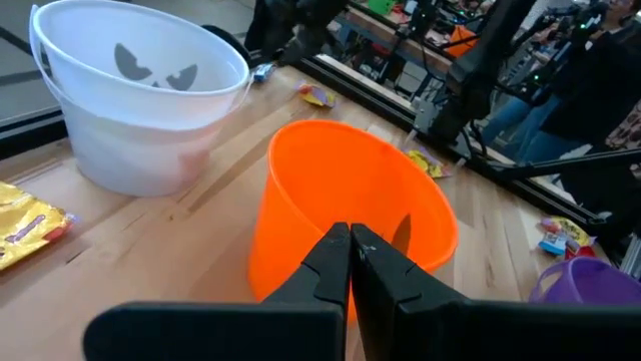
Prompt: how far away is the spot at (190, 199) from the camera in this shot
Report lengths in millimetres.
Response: 303

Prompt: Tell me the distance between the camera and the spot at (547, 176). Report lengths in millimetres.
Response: 730

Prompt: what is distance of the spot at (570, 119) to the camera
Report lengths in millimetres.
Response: 1610

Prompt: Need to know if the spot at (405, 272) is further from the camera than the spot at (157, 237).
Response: no

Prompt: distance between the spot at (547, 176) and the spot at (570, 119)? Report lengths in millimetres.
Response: 1184

